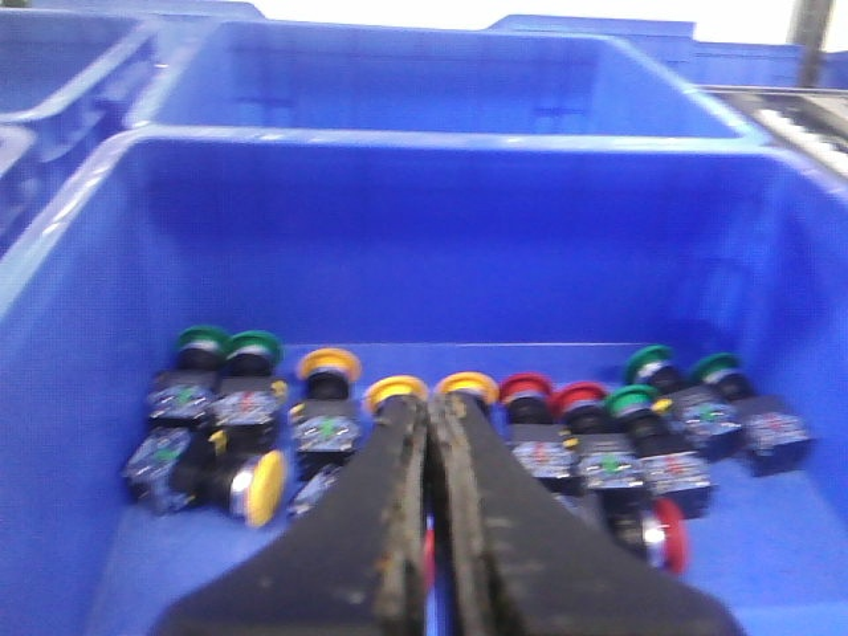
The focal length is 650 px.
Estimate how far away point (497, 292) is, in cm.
46.1
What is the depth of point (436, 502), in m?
0.104
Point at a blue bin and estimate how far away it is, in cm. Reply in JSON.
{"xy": [257, 73], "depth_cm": 65.6}
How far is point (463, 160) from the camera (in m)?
0.404
